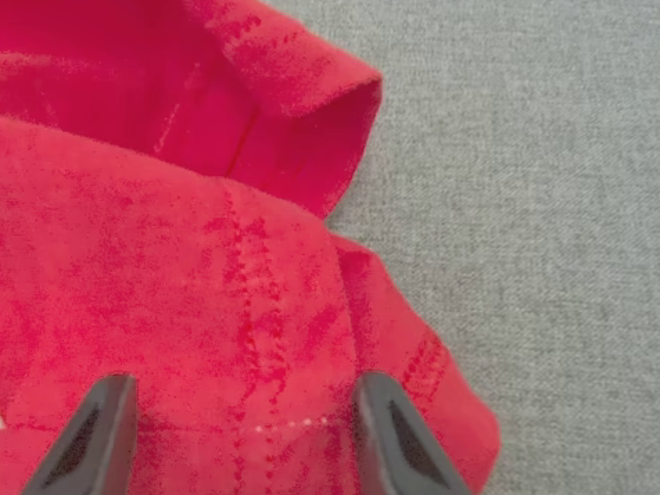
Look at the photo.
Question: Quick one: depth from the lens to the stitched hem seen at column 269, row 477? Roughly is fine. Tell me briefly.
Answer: It's roughly 10 cm from the lens.

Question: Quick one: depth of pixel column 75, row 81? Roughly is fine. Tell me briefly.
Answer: It's roughly 13 cm from the lens.

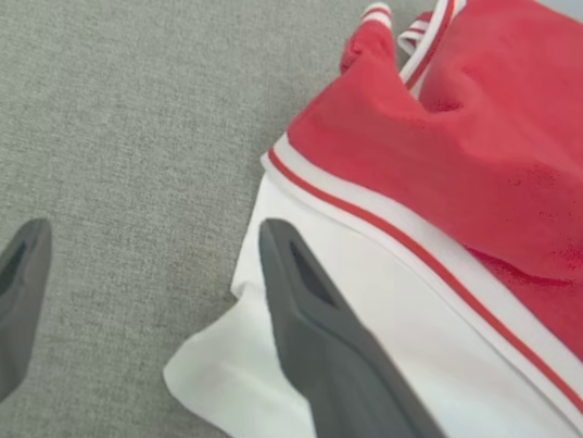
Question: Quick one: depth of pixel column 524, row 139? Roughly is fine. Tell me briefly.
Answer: It's roughly 18 cm from the lens.

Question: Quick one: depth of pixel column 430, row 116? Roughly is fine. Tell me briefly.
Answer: It's roughly 16 cm from the lens.

